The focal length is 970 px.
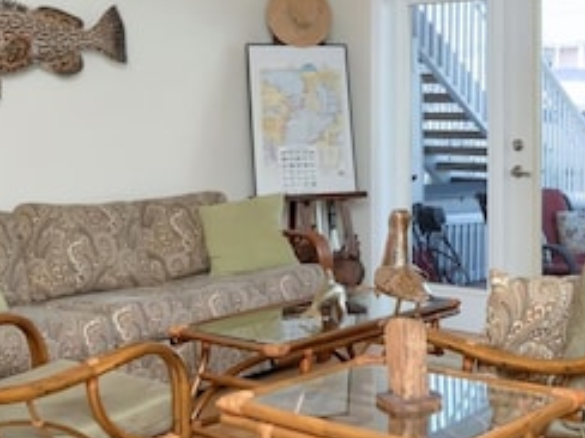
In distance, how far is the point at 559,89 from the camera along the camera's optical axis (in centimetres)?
519

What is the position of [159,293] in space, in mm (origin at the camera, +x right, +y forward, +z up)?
(-579, 4450, -320)

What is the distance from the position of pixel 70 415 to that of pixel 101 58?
2725 mm

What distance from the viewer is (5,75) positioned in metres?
4.70

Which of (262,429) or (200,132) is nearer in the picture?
(262,429)

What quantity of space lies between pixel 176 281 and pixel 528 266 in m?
1.99

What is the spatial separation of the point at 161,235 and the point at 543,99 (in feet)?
7.23

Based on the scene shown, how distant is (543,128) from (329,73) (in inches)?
53.9

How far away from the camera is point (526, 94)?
5.34 m

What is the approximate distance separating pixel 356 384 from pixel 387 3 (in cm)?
373

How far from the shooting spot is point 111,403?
282 centimetres

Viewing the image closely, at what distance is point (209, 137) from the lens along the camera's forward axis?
562cm

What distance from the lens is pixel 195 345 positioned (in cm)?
422

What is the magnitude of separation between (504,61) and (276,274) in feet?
5.97

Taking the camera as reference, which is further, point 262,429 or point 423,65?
point 423,65

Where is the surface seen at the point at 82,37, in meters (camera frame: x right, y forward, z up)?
(-1.04, 4.94, 0.92)

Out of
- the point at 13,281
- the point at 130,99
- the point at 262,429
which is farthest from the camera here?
the point at 130,99

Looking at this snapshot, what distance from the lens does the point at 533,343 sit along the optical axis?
8.92 ft

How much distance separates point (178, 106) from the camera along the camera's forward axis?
215 inches

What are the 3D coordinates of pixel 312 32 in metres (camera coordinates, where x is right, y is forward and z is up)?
(0.13, 5.87, 1.15)

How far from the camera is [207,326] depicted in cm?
377

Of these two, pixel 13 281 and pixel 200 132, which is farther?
pixel 200 132

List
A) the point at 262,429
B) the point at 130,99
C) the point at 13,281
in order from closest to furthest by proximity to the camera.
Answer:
the point at 262,429 < the point at 13,281 < the point at 130,99
